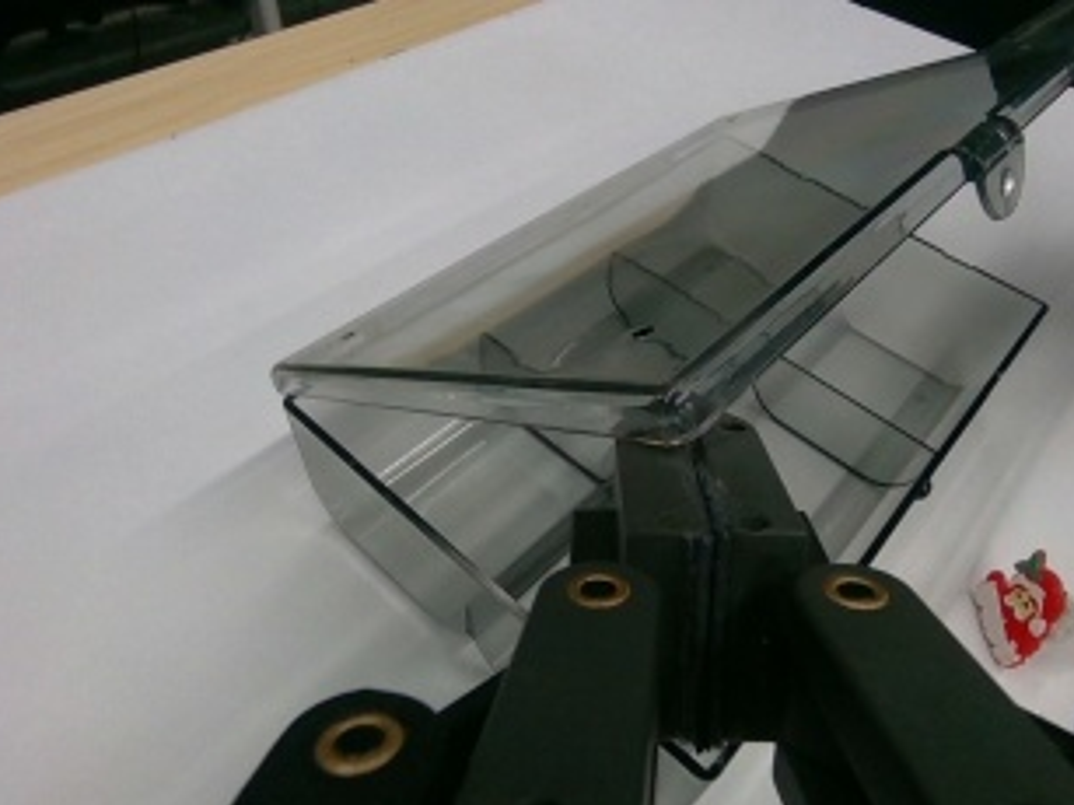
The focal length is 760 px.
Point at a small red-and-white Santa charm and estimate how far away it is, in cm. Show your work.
Location: (1023, 610)
Opposite edges: (979, 631), (1065, 591)
Size in pixels = sqrt((1065 - 979)**2 + (631 - 591)**2) = 95 px
Physical size ~ 2.5 cm
Distance from the camera = focal length * physical size / size in pixels = 760 * 2.5 / 95 = 20.0 cm
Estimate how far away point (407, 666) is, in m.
0.183
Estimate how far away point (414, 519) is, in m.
0.157
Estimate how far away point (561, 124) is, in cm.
35.3
